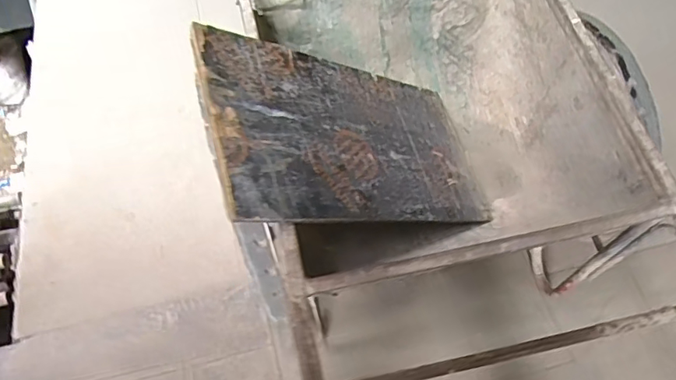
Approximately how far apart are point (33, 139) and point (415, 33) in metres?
1.310

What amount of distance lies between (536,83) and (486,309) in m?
0.617

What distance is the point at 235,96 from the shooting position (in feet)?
2.831

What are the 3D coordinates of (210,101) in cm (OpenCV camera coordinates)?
(-20.1, -13.9, 82.1)

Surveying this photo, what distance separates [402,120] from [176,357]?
0.824 meters

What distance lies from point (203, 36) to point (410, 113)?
0.523m

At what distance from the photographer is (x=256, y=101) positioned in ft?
2.935

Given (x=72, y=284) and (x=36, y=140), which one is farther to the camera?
(x=36, y=140)

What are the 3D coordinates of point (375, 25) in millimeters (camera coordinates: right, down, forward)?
(93, -406, 1285)

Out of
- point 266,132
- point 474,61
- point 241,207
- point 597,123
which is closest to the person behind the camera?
point 241,207

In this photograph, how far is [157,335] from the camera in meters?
1.366

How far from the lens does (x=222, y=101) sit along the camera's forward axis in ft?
2.746

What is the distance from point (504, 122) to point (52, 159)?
4.550 ft

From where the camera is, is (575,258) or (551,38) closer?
(551,38)

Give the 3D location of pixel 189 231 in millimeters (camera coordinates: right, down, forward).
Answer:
(-429, 120, 1506)

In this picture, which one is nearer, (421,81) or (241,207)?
(241,207)

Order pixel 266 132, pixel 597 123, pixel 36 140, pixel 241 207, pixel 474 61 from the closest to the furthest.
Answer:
1. pixel 241 207
2. pixel 266 132
3. pixel 597 123
4. pixel 474 61
5. pixel 36 140

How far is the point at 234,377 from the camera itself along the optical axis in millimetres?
1320

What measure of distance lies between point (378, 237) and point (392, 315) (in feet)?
0.982

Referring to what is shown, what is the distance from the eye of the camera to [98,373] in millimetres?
1322

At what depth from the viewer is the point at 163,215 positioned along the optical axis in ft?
5.026

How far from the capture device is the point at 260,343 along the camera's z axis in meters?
1.359

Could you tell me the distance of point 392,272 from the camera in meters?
0.796
